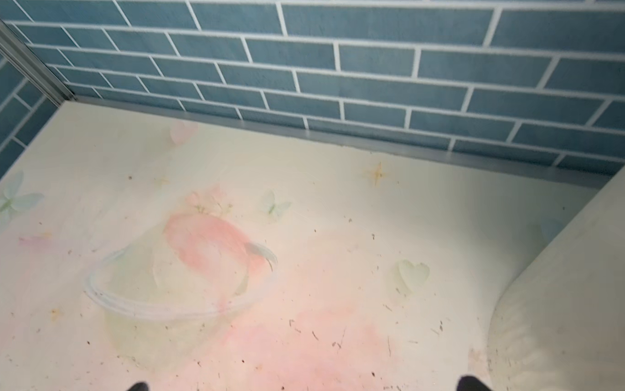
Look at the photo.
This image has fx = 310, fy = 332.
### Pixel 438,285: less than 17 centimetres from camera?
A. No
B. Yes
A

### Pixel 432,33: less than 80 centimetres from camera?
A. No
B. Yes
B

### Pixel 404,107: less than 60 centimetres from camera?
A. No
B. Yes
B

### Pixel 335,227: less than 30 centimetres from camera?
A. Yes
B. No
B

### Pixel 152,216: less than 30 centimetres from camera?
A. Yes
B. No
B

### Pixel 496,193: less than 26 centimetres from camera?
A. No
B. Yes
A

